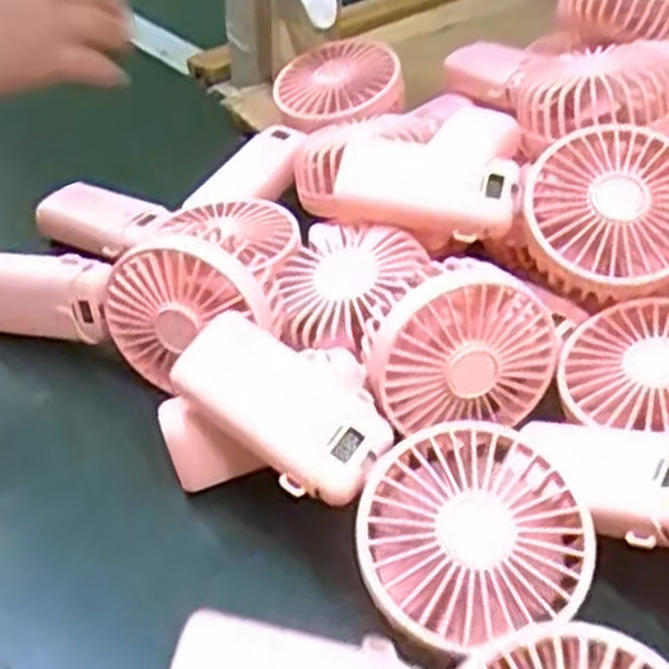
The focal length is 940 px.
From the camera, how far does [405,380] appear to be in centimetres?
43.0

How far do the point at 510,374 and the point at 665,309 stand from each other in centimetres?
8.2

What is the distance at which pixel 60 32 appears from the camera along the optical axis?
0.51m

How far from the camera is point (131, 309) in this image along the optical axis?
18.46 inches

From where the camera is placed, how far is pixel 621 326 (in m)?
0.47

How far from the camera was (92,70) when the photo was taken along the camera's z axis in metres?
0.57

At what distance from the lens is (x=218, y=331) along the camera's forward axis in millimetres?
407

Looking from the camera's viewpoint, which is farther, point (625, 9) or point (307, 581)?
point (625, 9)

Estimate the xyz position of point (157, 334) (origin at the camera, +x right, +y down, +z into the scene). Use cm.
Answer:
(-8.7, 0.0, 46.2)

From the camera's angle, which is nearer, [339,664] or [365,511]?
[339,664]

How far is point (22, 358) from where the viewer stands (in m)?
0.53

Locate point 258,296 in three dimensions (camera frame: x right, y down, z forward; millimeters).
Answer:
(-38, -19, 462)

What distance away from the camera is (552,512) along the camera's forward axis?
0.37 meters

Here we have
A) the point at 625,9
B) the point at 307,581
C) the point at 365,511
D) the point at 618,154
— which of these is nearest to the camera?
the point at 365,511

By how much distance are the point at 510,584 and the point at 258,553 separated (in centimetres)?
13.0

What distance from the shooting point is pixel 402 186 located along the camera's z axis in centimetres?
52.8

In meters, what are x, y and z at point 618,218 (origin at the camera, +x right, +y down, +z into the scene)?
(0.137, -0.056, 0.458)

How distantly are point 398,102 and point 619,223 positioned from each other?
0.21 m

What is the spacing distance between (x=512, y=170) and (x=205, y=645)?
282mm

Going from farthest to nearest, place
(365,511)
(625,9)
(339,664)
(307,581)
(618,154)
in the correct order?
(625,9) > (618,154) > (307,581) > (365,511) > (339,664)

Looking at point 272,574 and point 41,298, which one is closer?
point 272,574

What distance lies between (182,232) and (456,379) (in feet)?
0.49

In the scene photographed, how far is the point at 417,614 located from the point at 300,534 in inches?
3.92
